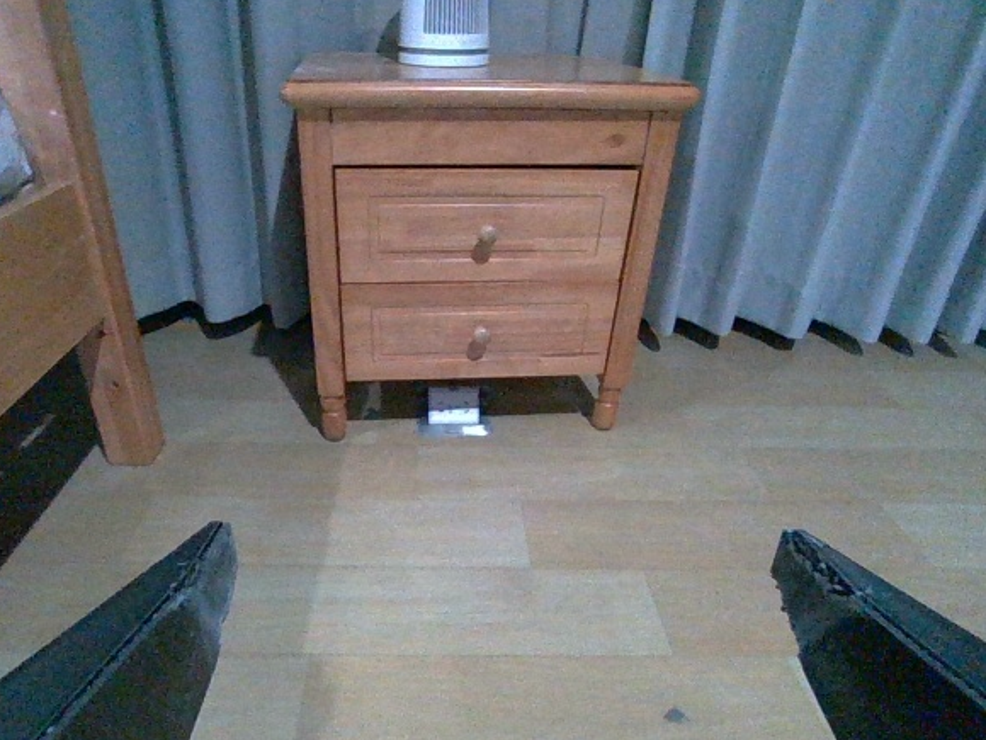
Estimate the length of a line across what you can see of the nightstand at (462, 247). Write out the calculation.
Real size ≈ 44.1 cm
Edges: (308, 247), (653, 247)
Apparent size = 653 - 308 = 345 px
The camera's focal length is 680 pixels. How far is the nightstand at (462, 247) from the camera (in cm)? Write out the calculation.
Depth = focal length * real size / apparent size = 680 * 44.1 / 345 = 86.9 cm
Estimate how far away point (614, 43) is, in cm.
97.3
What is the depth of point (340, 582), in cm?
78.3
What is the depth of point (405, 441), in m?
1.026
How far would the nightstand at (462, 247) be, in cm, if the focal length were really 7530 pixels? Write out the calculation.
Depth = focal length * real size / apparent size = 7530 * 44.1 / 345 = 962.5 cm
